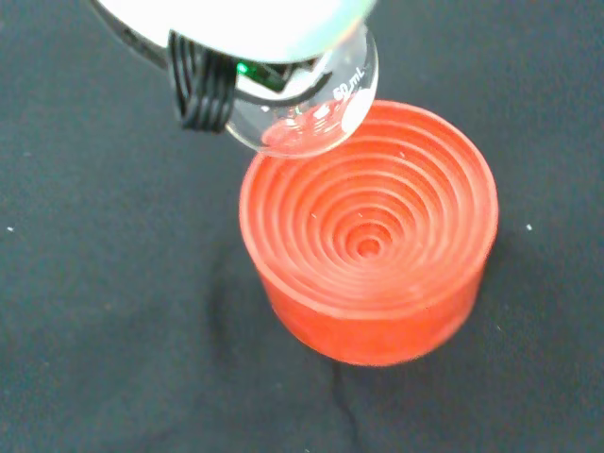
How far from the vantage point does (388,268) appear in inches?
8.82

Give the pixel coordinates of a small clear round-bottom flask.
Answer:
(312, 113)

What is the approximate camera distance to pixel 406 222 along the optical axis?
0.773ft

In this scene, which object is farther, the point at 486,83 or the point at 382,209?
the point at 486,83

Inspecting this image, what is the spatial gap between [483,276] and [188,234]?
0.451 ft

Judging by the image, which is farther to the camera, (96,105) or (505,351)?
(96,105)

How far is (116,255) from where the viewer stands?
10.80 inches

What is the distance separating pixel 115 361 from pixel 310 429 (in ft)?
0.289

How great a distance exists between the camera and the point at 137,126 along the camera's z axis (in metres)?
0.316

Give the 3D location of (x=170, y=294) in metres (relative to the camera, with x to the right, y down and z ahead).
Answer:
(-0.061, 0.031, 0.261)

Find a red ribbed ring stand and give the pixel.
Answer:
(367, 237)

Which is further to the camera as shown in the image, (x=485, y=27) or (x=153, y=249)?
(x=485, y=27)

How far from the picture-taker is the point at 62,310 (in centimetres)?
26.1

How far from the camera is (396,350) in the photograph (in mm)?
219

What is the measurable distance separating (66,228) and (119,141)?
5.7 centimetres

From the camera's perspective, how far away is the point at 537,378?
0.229 m

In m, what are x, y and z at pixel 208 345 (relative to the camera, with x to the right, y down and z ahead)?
(-0.041, 0.051, 0.247)

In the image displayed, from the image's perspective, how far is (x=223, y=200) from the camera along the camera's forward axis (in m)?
0.286
